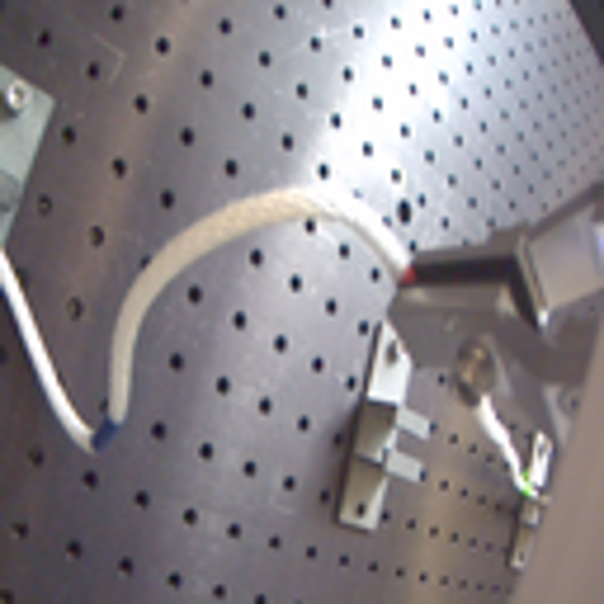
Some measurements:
The surface at <96, 176> or the surface at <280, 73>: which one is farther away from the camera?
Answer:
The surface at <280, 73>
The surface at <436, 167> or the surface at <351, 243>: which one is farther away from the camera?
Answer:
The surface at <436, 167>
The surface at <195, 408> or the surface at <327, 431>: which one is farther away from the camera?
Answer:
The surface at <327, 431>
How far is the surface at <280, 73> away from the surface at <327, 431>? [cm] A rough figure will do. Spell it out.
Answer:
Fifteen centimetres
What's the distance from my viewpoint to the surface at <309, 568>? [cm] A rough figure will do. Spell it out.
Answer:
Twenty-six centimetres
In the actual world, the surface at <436, 167> is how far from the surface at <195, 408>? [cm] A rough figure will do. Spell it out.
Answer:
Twenty centimetres
Next, the distance between the surface at <309, 568> and the surface at <351, 243>. [cm] A rough figure will do. Spell it out.
Answer:
Fourteen centimetres
